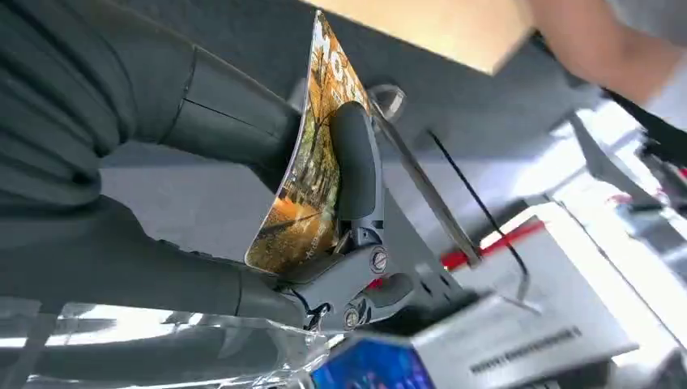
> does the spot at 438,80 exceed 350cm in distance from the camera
No
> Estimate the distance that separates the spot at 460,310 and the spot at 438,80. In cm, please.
Approx. 129cm
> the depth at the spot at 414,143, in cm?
Approx. 232cm
